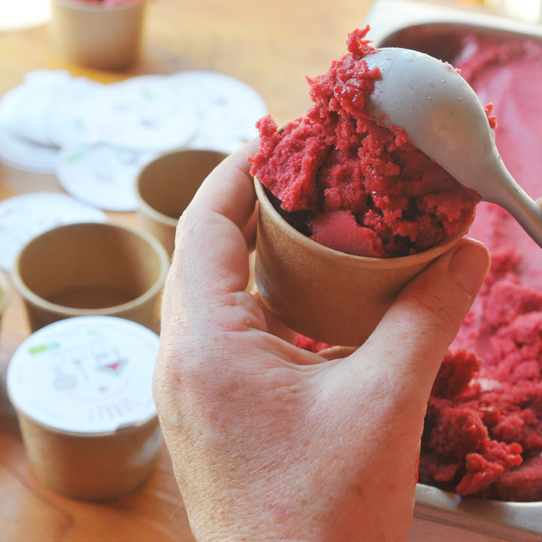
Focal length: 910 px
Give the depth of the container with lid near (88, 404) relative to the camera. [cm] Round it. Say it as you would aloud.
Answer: forty centimetres
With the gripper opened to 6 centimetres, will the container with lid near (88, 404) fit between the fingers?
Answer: nope
